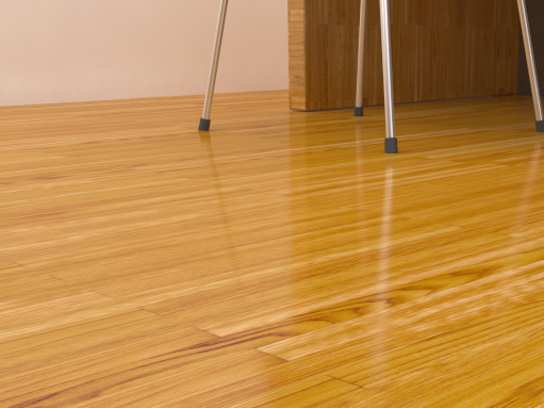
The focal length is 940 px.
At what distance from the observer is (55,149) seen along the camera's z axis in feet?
4.32

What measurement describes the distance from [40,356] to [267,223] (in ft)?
1.12

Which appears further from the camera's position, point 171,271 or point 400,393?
point 171,271

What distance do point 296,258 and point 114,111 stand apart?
4.33ft

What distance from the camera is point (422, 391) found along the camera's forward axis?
1.38 feet

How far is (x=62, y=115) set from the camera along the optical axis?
72.6 inches

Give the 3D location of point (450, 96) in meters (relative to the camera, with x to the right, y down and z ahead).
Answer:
(0.41, -0.25, 2.16)

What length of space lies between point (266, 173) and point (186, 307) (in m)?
0.53

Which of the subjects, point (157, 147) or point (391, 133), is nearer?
point (391, 133)

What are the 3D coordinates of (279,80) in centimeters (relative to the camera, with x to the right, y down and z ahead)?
(2, -34, 258)

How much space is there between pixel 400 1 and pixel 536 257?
1.43m

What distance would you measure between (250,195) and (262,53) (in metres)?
1.65

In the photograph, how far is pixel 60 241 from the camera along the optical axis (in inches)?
29.3

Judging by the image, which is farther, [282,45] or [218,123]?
[282,45]

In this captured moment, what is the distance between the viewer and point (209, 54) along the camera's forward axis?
7.94ft

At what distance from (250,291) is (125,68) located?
175 cm

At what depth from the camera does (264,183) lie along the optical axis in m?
1.00

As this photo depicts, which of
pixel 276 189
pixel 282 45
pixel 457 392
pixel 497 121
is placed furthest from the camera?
pixel 282 45

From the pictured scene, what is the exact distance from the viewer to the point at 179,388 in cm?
43

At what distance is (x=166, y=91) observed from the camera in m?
2.35

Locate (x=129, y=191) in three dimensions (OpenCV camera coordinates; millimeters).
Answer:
(-143, -13, 969)

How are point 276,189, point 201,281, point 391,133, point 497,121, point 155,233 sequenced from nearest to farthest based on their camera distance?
point 201,281 < point 155,233 < point 276,189 < point 391,133 < point 497,121

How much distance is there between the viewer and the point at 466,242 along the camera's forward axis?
0.71m
